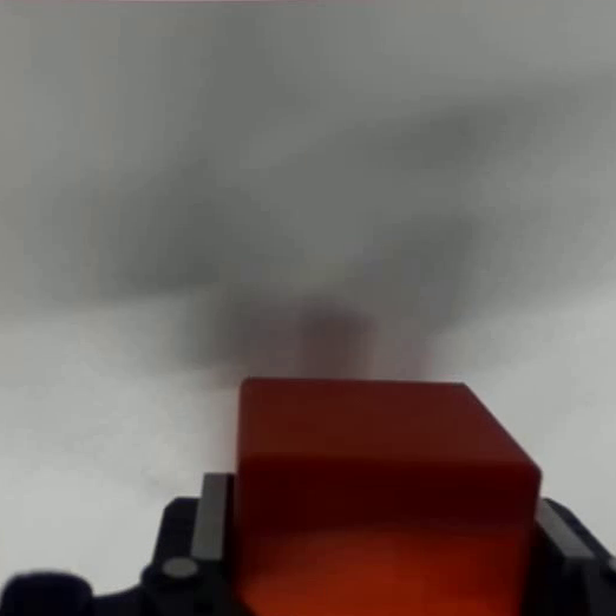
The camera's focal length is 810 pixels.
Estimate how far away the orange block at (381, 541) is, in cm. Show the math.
Real size ≈ 5.1 cm
Edge pixels: (233, 532), (530, 550)
Size in pixels = √((530 - 233)² + (550 - 532)²) = 298 px
Depth = focal length · real size / size in pixels = 810 · 5.1 / 298 = 13.9 cm
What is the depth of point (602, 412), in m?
0.205
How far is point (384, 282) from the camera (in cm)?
19.1
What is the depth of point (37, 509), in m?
0.215
